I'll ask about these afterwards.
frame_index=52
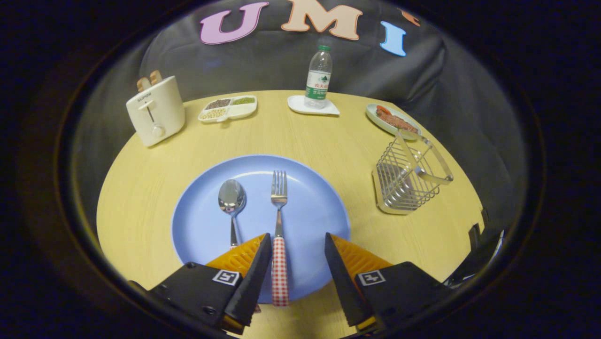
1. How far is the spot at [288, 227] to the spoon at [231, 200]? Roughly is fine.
roughly 78 mm
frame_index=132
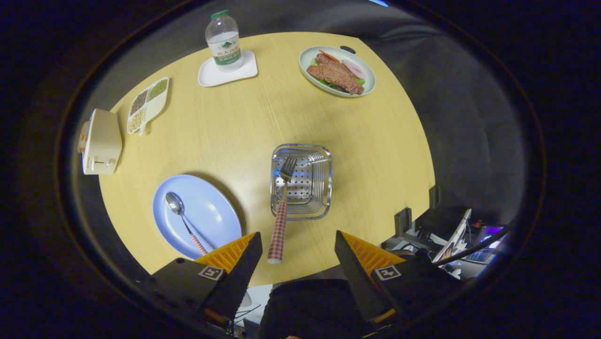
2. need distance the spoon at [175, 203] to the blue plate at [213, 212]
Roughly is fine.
roughly 90 mm
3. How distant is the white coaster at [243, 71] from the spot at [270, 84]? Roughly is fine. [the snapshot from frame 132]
roughly 80 mm
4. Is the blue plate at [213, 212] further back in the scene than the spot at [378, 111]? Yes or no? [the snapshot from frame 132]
no
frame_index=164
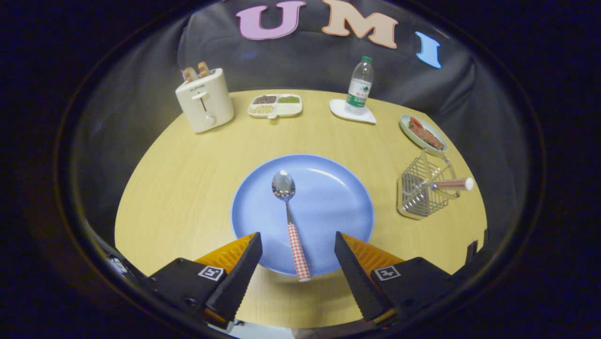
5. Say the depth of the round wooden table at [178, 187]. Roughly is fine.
roughly 236 mm
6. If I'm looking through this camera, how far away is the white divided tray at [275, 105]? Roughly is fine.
roughly 398 mm
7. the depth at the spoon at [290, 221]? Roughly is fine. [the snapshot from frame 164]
roughly 198 mm
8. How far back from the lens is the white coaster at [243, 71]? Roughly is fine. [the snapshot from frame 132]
roughly 248 mm
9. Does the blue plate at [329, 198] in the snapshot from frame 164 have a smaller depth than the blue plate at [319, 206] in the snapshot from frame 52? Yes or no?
no
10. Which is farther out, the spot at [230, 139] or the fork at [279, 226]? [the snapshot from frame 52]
the spot at [230, 139]
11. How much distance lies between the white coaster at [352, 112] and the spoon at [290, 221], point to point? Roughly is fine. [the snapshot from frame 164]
roughly 409 mm
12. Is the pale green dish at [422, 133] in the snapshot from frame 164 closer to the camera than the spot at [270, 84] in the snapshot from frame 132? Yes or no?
no
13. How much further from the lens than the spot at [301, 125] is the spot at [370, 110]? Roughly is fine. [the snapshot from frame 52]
roughly 104 mm
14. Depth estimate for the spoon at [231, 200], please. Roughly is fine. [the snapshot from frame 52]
roughly 173 mm
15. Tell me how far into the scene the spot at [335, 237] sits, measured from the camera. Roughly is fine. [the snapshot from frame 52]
roughly 135 mm
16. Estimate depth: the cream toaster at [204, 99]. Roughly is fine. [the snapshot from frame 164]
roughly 258 mm
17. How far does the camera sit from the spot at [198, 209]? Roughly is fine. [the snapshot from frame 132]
roughly 240 mm
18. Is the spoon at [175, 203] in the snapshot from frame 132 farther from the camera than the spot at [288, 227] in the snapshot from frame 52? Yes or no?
yes
